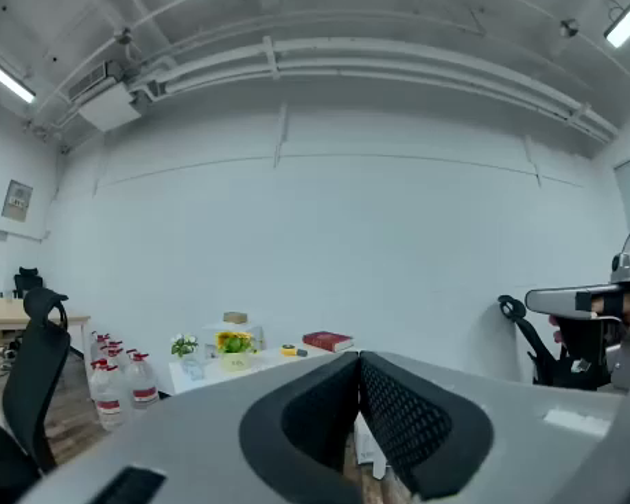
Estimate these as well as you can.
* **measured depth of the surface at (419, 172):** 1.49 metres
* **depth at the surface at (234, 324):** 1.36 metres
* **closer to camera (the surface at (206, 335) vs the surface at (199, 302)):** The surface at (206, 335)
